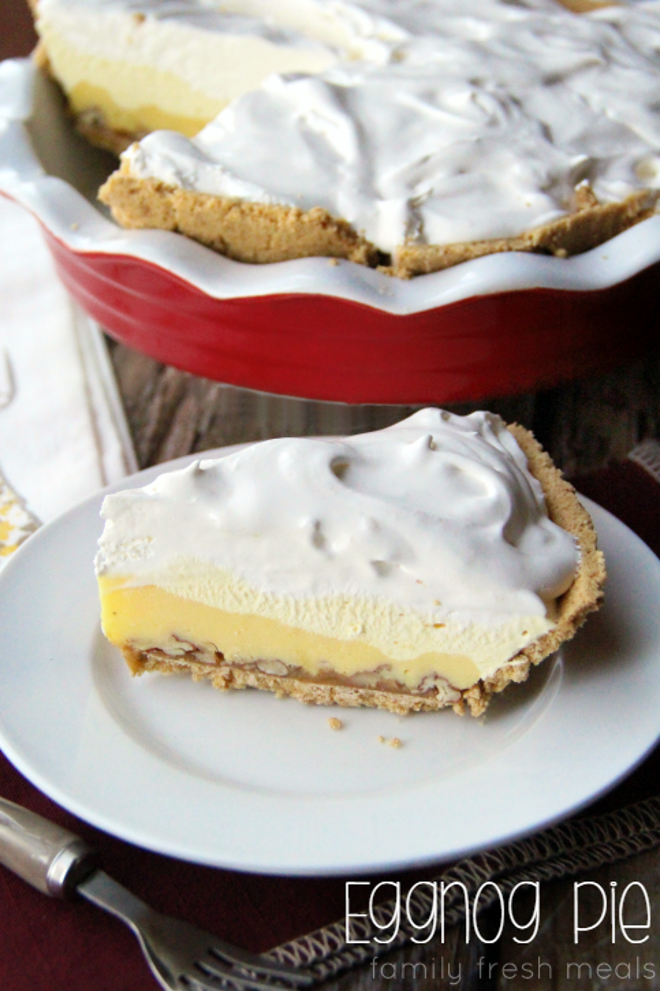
**Can you estimate how long the pale cream filling layer seen at (308, 630) is? I need it in metres. Format: JSON**
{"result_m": 0.11}

**What's the distance to the pale cream filling layer seen at (308, 630) from the camera position? I need it in metres. Format: JSON**
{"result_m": 0.38}

**Longest side of the graham cracker crust seen at (421, 703) — how long? I need it in metres. Format: JSON**
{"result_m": 0.12}

**How long do you think the slice of pie seen at (355, 565) is? I need it in metres. Format: JSON**
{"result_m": 0.12}

**Work out how far the graham cracker crust seen at (421, 703) is from the camera's viewpoint. I need it in metres. Format: JSON**
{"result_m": 0.39}

